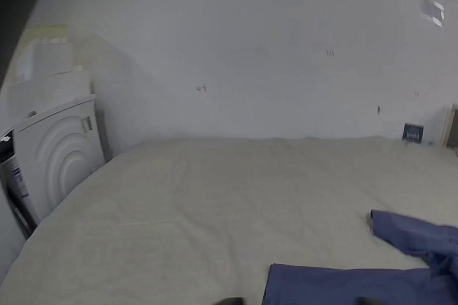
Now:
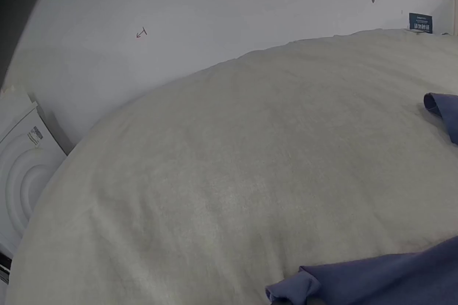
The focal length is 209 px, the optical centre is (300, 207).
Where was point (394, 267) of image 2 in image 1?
[329, 273]
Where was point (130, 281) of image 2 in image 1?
[217, 261]
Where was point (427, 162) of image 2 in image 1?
[356, 242]
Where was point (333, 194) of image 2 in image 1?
[313, 247]
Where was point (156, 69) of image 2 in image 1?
[202, 123]
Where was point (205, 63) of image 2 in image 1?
[240, 133]
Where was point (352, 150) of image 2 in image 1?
[324, 232]
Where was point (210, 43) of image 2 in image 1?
[248, 119]
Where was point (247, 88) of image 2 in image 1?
[277, 180]
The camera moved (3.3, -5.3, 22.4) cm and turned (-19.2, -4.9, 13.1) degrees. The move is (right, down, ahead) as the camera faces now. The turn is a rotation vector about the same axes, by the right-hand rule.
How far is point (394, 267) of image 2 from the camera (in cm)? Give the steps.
In image 1: (329, 273)
Lens distortion: too large to triangulate
Depth by eye: about 10.3 cm
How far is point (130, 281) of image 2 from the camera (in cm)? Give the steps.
In image 1: (217, 261)
Lens distortion: too large to triangulate
Depth by eye: about 11.8 cm
